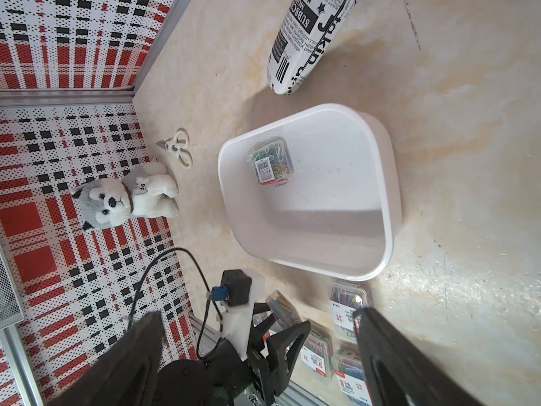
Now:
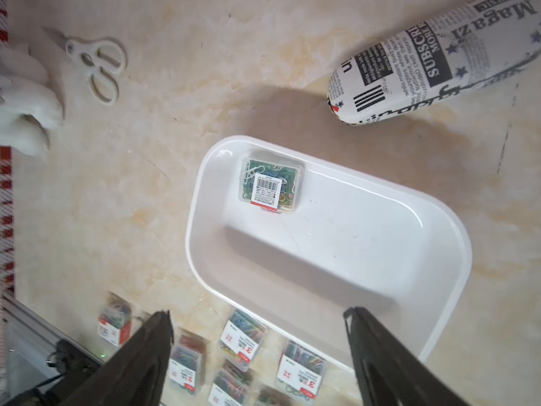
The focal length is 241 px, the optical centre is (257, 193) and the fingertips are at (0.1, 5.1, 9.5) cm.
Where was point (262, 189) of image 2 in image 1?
[262, 171]
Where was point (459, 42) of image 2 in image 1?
out of view
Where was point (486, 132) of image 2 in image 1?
[391, 24]
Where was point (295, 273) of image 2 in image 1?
[316, 225]
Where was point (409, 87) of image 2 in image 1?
[298, 44]
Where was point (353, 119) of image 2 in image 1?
[284, 89]
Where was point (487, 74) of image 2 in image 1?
out of view
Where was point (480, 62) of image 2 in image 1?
out of view
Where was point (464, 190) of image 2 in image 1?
[402, 84]
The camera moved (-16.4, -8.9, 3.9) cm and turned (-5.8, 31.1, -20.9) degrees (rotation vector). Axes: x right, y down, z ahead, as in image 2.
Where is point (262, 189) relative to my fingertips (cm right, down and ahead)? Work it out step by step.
In image 1: (262, 171)
Lens distortion: small
With the camera's turn undone = (262, 171) rotated by (5.8, -31.1, 20.9) degrees = (135, 118)
Disparity in x = 135 − 262 = -127 px
Pixels from centre = 135 − 257 = -122 px
Depth = (focal length × move right − pixels from centre × move ahead) ÷ disparity = (241 × (-16.4) − (-122) × 3.9) ÷ (-127) = (-3952.4 − (-475.8)) ÷ (-127) = -3476.6 ÷ (-127) = 27.4 cm
Right of the camera ≈ 0.6 cm
Down from the camera ≈ -0.3 cm
From the fingertips = (right, down, depth) − fingertips = (0.6, -0.3, 27.4) − (0.1, 5.1, 9.5) = (0.5, -5.4, 17.9) cm
Would closing now pinch that exact spot? no
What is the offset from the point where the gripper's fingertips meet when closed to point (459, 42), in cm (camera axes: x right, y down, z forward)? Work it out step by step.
In image 1: out of view, so can't triangulate
Depth ≈ 19.1 cm
Right of the camera ≈ 16.1 cm
Down from the camera ≈ -11.1 cm
From the fingertips = (right, down, depth) − fingertips = (16.1, -11.1, 19.1) − (0.1, 5.1, 9.5) = (16.0, -16.2, 9.6) cm
Would closing now pinch that exact spot? no
